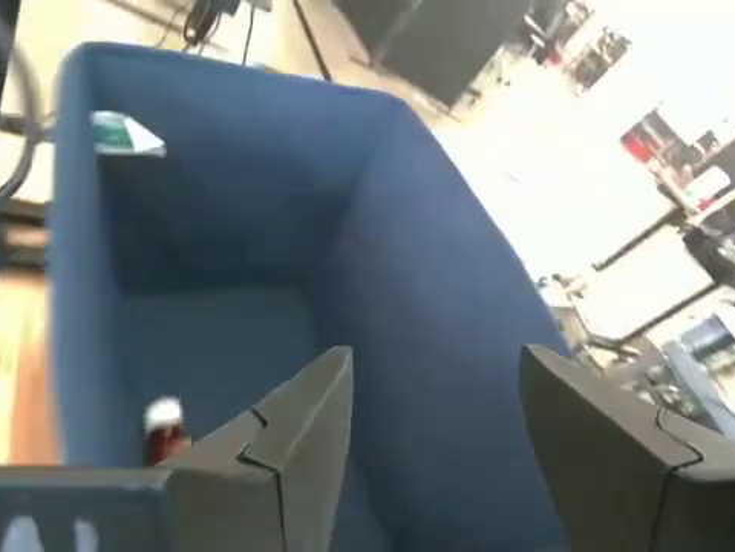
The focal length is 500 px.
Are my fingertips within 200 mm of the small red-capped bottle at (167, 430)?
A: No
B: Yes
A
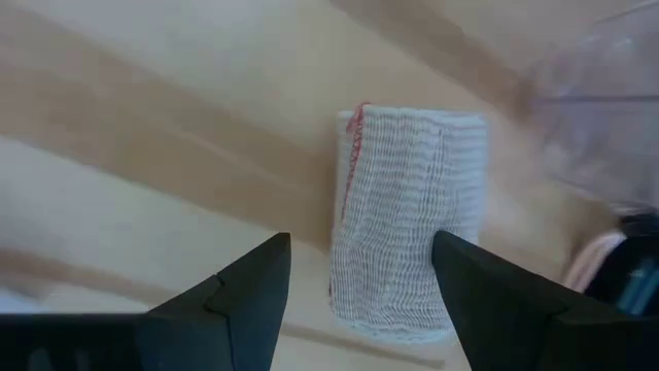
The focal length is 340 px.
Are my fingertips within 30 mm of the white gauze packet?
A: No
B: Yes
B
